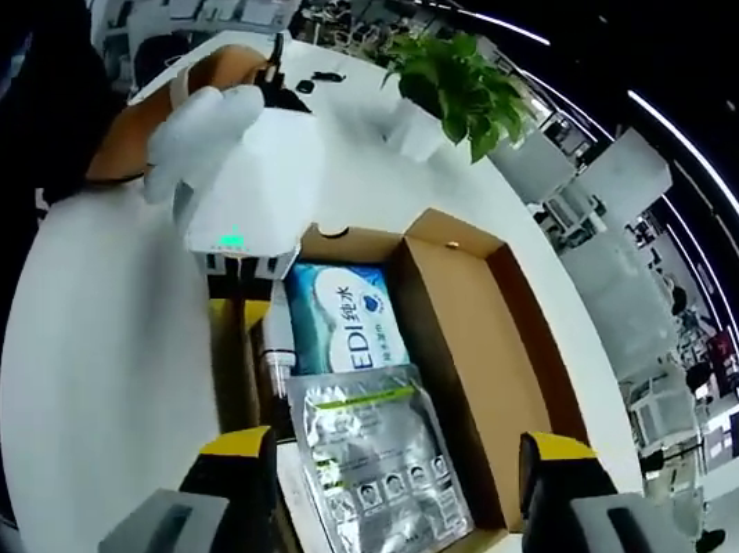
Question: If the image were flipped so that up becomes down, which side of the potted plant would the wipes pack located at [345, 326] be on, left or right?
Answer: left

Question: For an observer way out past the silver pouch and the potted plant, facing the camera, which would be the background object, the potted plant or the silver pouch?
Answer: the silver pouch

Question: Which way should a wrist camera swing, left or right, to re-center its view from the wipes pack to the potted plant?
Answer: right

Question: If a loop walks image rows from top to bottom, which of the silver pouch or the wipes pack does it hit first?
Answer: the wipes pack

